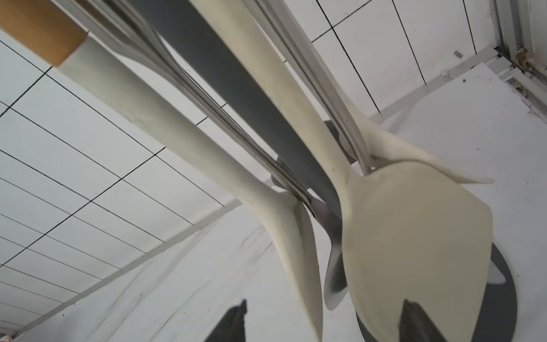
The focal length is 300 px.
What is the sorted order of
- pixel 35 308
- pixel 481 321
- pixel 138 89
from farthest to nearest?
pixel 35 308
pixel 481 321
pixel 138 89

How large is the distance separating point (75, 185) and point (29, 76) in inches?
7.15

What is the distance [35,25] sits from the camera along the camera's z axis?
10.7 cm

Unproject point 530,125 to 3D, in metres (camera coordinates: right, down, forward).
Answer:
(0.261, -0.042, 0.267)

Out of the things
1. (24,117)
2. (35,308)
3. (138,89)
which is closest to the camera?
(138,89)

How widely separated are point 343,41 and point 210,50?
309 millimetres

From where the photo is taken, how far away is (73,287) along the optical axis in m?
0.742

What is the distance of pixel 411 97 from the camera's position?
41.0 centimetres

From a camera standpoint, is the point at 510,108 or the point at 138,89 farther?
the point at 510,108

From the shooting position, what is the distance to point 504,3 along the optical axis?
31.1 cm

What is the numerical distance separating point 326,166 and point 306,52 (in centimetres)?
4.6

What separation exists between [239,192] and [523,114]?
12.17 inches

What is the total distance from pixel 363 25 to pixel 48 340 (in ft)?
2.582

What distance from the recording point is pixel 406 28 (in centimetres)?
35.5

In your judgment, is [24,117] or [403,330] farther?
[24,117]

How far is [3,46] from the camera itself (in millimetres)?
394

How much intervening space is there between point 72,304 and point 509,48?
887 mm

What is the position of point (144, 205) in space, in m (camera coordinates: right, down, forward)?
(-0.218, 0.053, 0.576)

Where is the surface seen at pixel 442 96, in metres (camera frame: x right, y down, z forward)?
(0.219, -0.090, 0.357)

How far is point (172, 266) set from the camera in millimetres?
548

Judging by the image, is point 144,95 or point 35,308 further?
point 35,308

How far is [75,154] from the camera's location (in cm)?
50.3

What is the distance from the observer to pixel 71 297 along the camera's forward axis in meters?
0.768
